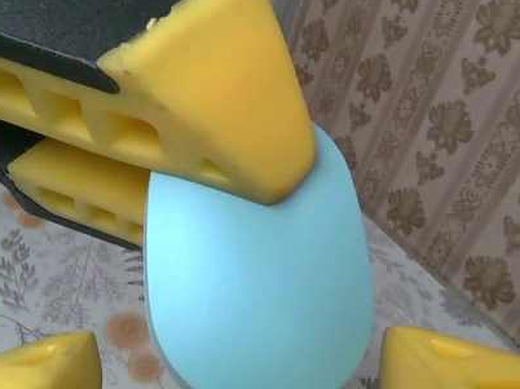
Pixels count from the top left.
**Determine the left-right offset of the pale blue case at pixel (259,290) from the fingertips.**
right by 0.3 cm

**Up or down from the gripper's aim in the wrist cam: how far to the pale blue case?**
up by 1.7 cm

